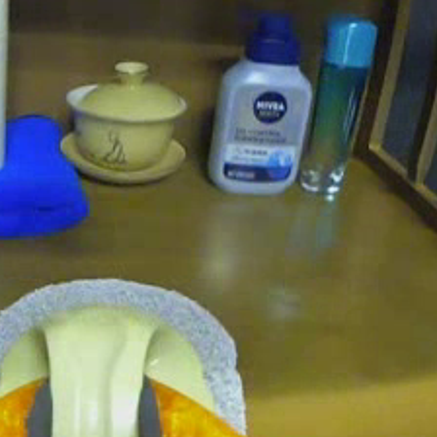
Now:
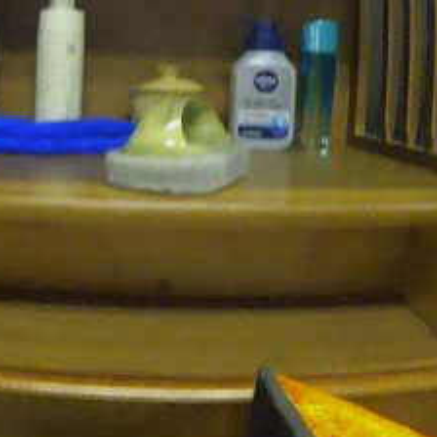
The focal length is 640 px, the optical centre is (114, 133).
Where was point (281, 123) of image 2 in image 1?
[283, 162]
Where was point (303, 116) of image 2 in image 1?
[312, 148]
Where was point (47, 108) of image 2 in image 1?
out of view
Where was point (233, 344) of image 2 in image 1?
out of view
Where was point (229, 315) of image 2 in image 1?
out of view
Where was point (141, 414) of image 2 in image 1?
out of view
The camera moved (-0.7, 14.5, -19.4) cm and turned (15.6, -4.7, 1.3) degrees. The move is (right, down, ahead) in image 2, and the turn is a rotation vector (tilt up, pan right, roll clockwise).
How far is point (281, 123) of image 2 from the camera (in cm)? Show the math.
Same point in image 1: (283, 162)
Lens distortion: too large to triangulate
Depth ≈ 58.4 cm
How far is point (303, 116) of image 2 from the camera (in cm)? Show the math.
Same point in image 1: (312, 148)
Lens distortion: too large to triangulate
Depth ≈ 59.9 cm
